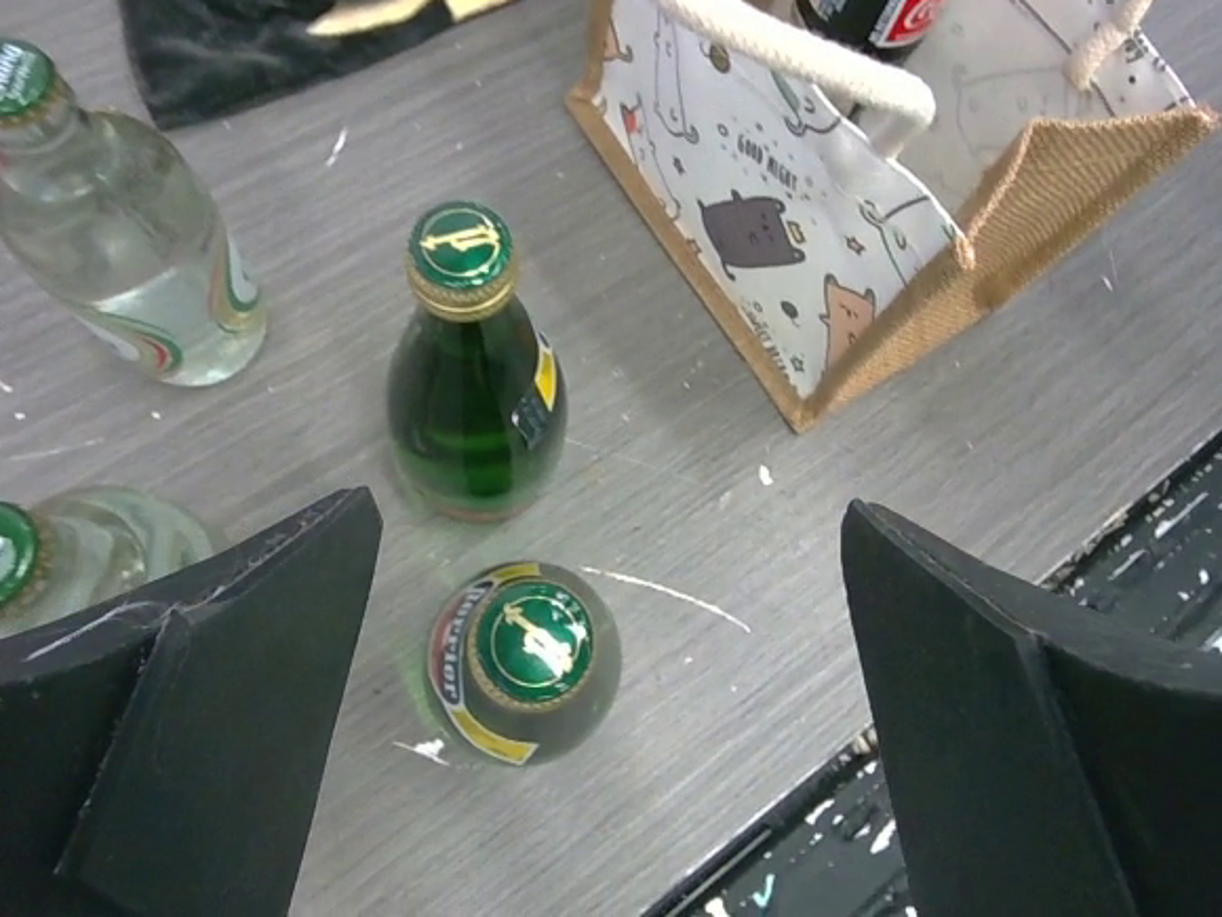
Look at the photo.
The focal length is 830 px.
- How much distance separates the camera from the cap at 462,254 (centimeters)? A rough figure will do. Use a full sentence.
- The depth of the cap at 462,254 is 20 centimeters.
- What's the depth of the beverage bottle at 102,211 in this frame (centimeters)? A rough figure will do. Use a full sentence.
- The beverage bottle at 102,211 is at a depth of 26 centimeters.
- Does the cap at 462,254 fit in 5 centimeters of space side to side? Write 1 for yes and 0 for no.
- 1
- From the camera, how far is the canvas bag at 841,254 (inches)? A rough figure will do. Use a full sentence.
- Measured from the camera, the canvas bag at 841,254 is 13 inches away.
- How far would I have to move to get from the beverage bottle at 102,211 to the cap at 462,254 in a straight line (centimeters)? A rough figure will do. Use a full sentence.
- As the crow flies, the beverage bottle at 102,211 to the cap at 462,254 is 14 centimeters.
